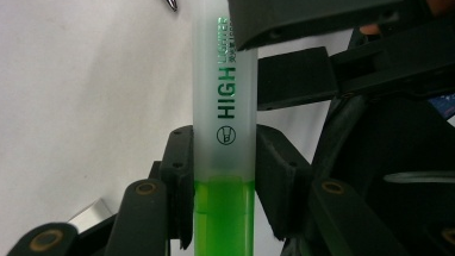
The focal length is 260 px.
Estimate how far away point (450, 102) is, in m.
0.24
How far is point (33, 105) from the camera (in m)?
0.15
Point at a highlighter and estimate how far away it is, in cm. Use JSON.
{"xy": [224, 122], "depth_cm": 8.2}
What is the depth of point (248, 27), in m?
0.06
